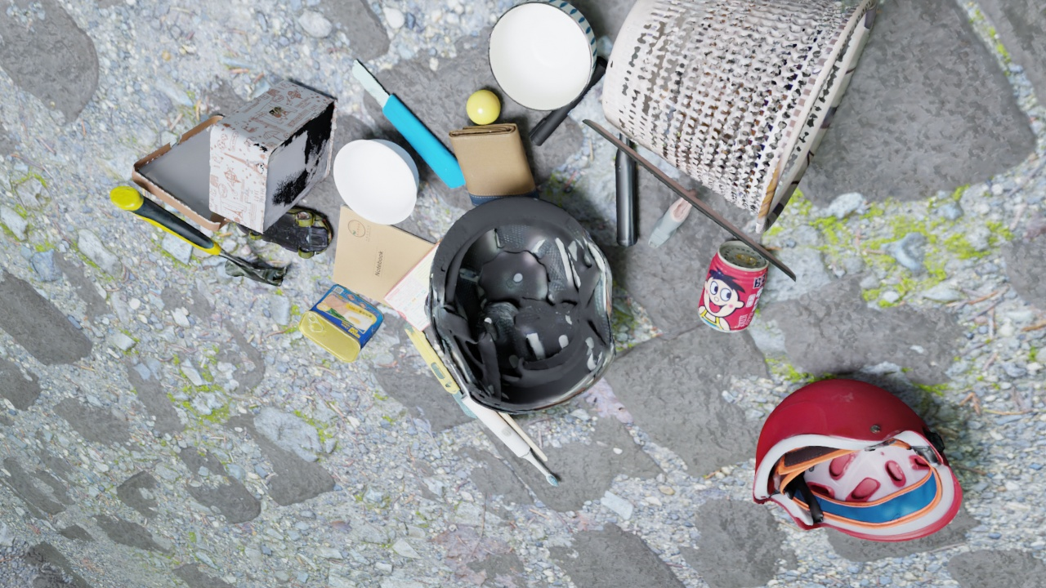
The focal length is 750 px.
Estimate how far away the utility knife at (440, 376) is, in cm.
119.3
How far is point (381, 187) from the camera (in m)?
0.947
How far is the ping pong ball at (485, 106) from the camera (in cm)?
89.1
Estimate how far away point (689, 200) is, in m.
0.797
